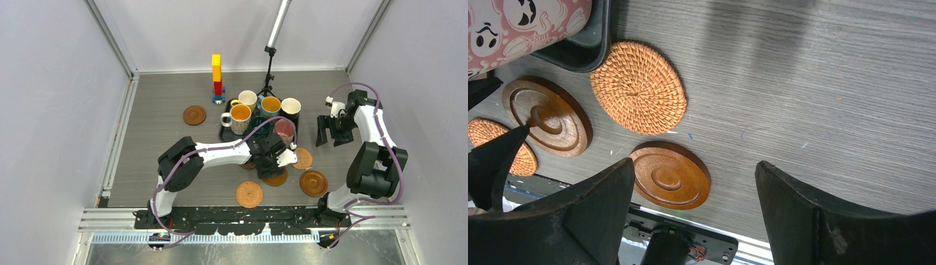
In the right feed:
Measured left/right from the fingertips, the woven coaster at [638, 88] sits 5.5 cm to the left.
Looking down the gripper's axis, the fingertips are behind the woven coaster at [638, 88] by 9.9 cm.
